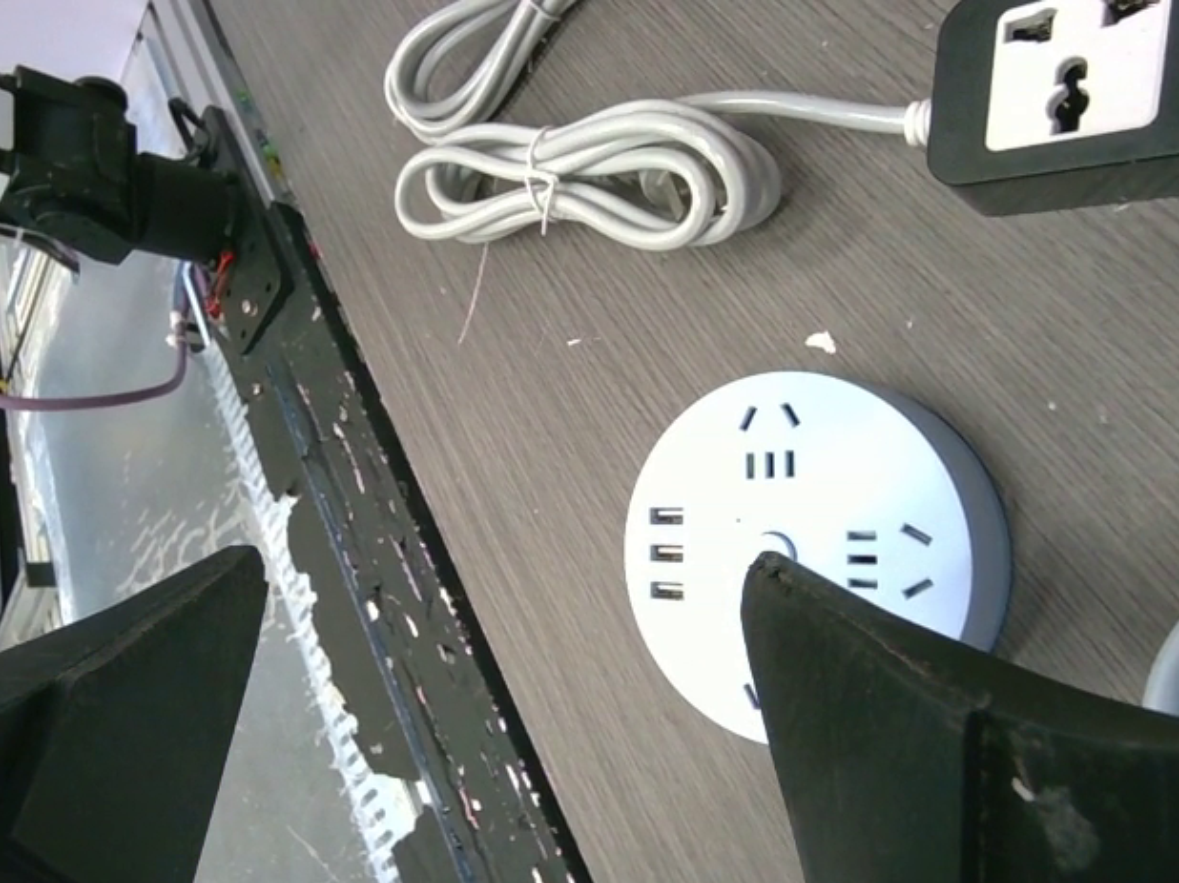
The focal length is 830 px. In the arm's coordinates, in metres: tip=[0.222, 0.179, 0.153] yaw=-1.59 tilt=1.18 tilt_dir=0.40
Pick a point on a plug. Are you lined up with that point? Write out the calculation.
Plug: pixel (1109, 100)
Going straight down, the gripper lands at: (831, 571)
Offset right in the image ≈ 0.084 m
Offset up in the image ≈ 0.103 m
Image right, in the arm's axes = (cos(yaw), sin(yaw)) = (cos(-1.59), sin(-1.59)) = (-0.019, -1.000)
Image up, in the arm's axes = (-sin(yaw), cos(yaw)) = (1.000, -0.019)
Move = offset right * image right + offset up * image up = 0.084 * (-0.019, -1.000) + 0.103 * (1.000, -0.019) = (0.101, -0.086) m
Goal = tip + move = (0.222, 0.179) + (0.101, -0.086) = (0.323, 0.093) m
Length of the move = sqrt(0.101^2 + (-0.086)^2) = 0.133 m
Lined up (within 0.02 m)? 0.133 >= 0.02, so no
